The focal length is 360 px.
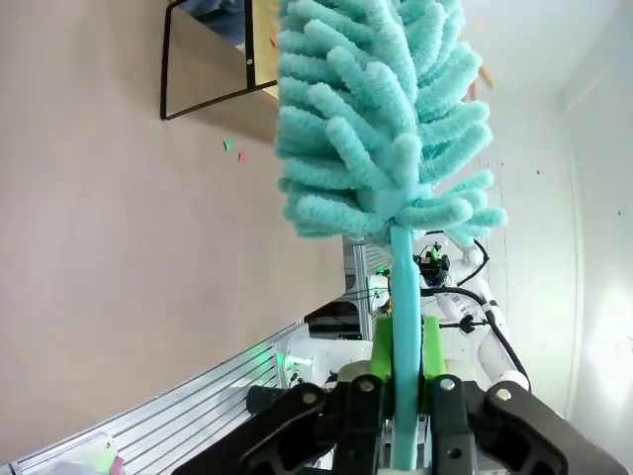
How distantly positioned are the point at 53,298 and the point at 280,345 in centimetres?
78.9

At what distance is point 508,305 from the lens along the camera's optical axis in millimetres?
3276

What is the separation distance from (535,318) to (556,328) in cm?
26.3

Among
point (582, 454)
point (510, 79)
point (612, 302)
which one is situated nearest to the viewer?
point (582, 454)

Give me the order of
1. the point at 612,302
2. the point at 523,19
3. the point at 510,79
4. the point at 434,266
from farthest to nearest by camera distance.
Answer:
1. the point at 510,79
2. the point at 612,302
3. the point at 523,19
4. the point at 434,266

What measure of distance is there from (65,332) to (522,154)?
12.573 ft

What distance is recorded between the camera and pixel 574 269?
2949mm

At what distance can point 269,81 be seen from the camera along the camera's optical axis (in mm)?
414

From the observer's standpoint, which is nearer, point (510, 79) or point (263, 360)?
point (263, 360)

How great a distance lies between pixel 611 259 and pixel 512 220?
115.6 centimetres

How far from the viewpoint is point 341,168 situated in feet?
0.412

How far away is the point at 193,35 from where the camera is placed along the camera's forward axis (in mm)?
525

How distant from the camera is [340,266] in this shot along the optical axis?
1185mm

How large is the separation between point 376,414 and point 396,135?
8.9 centimetres

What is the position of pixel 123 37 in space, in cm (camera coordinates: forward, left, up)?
(38.1, 26.4, 28.0)

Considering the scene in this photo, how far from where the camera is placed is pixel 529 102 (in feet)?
10.047

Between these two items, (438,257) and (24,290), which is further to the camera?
(438,257)

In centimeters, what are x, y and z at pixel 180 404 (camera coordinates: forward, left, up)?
(63.0, 27.3, -32.1)

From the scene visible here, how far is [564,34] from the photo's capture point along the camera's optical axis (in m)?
1.933

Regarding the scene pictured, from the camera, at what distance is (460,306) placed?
1141mm

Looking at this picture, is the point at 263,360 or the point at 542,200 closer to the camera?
the point at 263,360

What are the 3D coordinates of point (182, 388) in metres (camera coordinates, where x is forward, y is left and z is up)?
(0.643, 0.270, -0.290)

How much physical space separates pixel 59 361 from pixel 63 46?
35.3 cm
